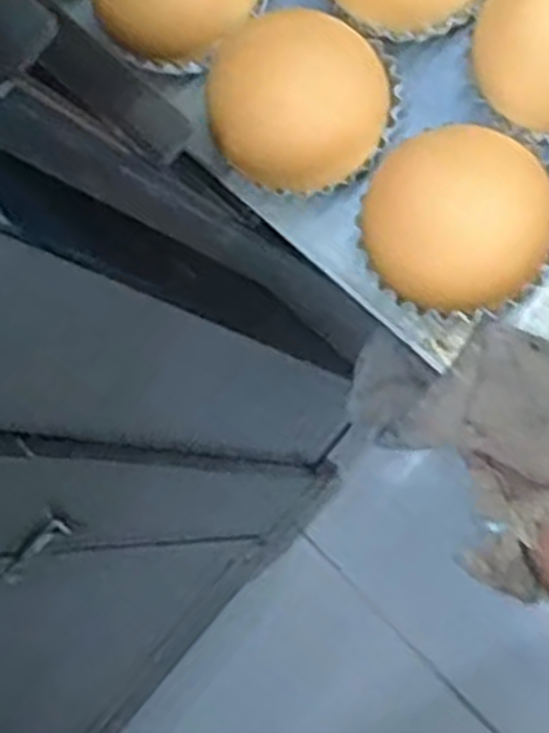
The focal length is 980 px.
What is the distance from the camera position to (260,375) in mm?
1259

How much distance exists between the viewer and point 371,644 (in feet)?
4.37

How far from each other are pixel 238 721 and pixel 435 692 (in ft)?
0.89

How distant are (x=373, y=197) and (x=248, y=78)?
84 millimetres

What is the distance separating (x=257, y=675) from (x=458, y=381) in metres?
1.01

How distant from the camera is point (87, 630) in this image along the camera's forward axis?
122.4 centimetres

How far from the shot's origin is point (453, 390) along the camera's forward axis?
1.522 ft

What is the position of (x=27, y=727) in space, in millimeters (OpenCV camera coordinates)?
(-273, 401, 1213)

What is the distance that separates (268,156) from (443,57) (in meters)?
0.11

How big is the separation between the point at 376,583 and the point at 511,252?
965 millimetres

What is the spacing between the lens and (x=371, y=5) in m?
0.48

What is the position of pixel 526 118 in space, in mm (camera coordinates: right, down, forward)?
(121, -119, 453)

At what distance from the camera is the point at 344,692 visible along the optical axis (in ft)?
4.43

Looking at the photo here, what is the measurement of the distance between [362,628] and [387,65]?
3.230 ft

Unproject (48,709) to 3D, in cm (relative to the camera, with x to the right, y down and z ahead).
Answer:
(-25.2, 38.6, 122.5)

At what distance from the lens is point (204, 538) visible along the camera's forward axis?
119.8 cm

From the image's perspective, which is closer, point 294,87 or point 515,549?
point 515,549

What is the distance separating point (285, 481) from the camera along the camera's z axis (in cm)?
123.1

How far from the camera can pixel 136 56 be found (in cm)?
52.6

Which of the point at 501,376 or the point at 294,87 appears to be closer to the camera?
the point at 501,376
